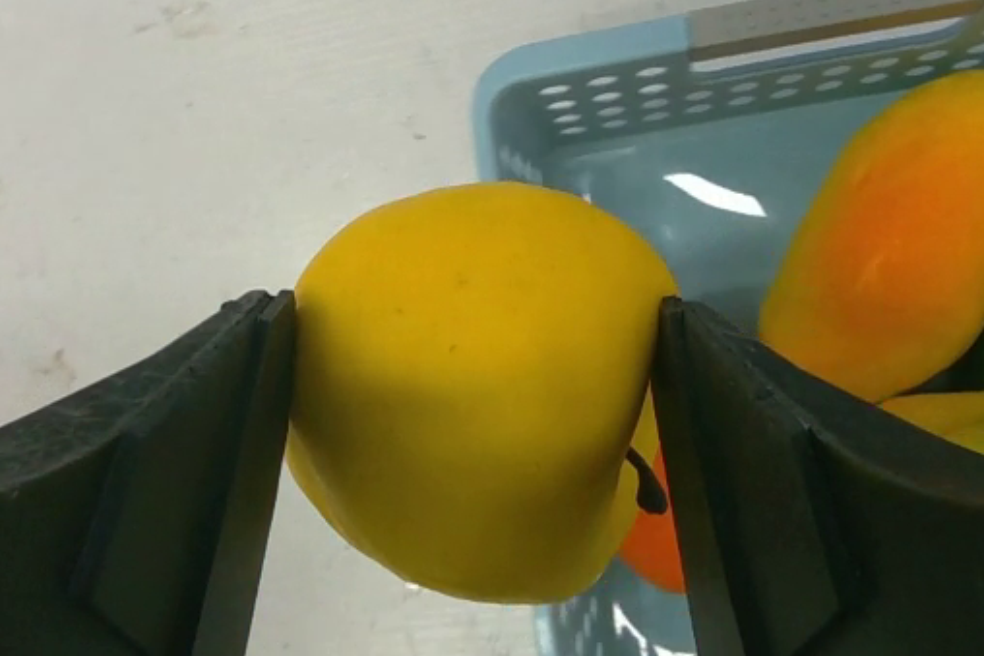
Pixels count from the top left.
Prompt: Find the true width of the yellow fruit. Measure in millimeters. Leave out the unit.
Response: 56

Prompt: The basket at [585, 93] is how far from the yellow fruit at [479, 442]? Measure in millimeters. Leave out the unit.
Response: 161

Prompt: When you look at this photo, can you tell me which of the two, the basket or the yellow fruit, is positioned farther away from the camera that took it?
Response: basket

